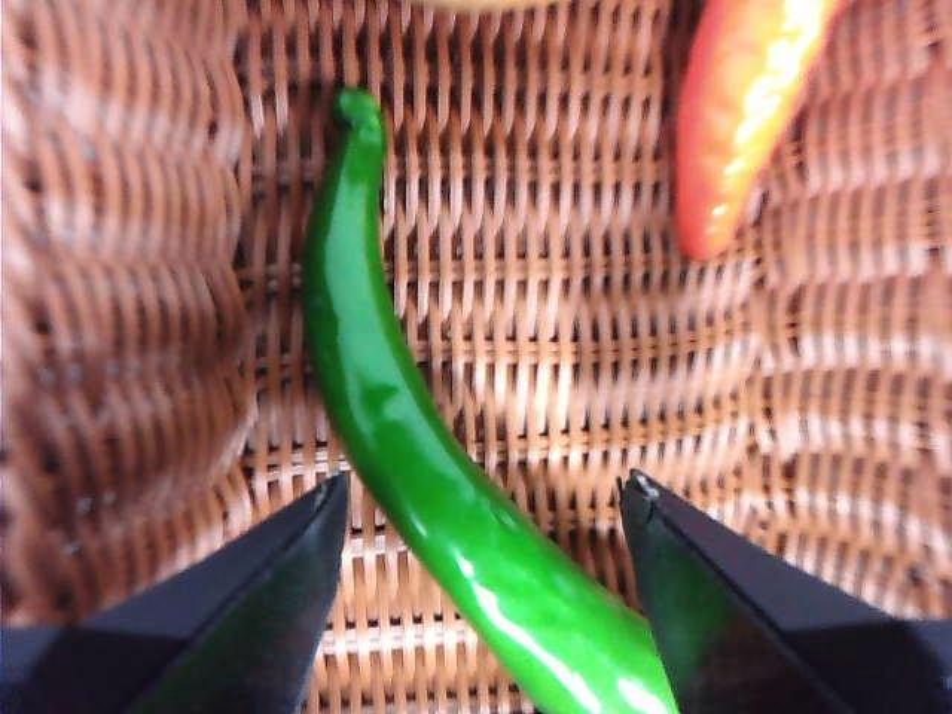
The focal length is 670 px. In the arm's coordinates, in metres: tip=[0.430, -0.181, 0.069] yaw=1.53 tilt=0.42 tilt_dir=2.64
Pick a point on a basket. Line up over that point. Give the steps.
Basket: pixel (894, 386)
Where the gripper would land: (478, 505)
Gap right in the picture ≈ 0.100 m
Gap up in the picture ≈ 0.023 m
Picture right, in the arm's axes = (cos(yaw), sin(yaw)) = (cos(1.53), sin(1.53)) = (0.041, 0.999)
Picture up, in the arm's axes = (-sin(yaw), cos(yaw)) = (-0.999, 0.041)
Move = gap right * picture right + gap up * picture up = 0.100 * (0.041, 0.999) + 0.023 * (-0.999, 0.041) = (-0.019, 0.101) m
Goal = tip + move = (0.430, -0.181) + (-0.019, 0.101) = (0.411, -0.080) m
Distance to move = sqrt((-0.019)^2 + 0.101^2) = 0.103 m
Already lined up (within 0.02 m)? 0.103 >= 0.02, so no
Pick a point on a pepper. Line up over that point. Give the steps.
Pepper: pixel (411, 460)
Where the gripper would land: (478, 505)
Gap right in the picture ≈ -0.013 m
Gap up in the picture ≈ 0.009 m
Picture right, in the arm's axes = (cos(yaw), sin(yaw)) = (cos(1.53), sin(1.53)) = (0.041, 0.999)
Picture up, in the arm's axes = (-sin(yaw), cos(yaw)) = (-0.999, 0.041)
Move = gap right * picture right + gap up * picture up = -0.013 * (0.041, 0.999) + 0.009 * (-0.999, 0.041) = (-0.010, -0.013) m
Goal = tip + move = (0.430, -0.181) + (-0.010, -0.013) = (0.420, -0.194) m
Distance to move = sqrt((-0.010)^2 + (-0.013)^2) = 0.016 m
Already lined up (within 0.02 m)? 0.016 < 0.02, so yes
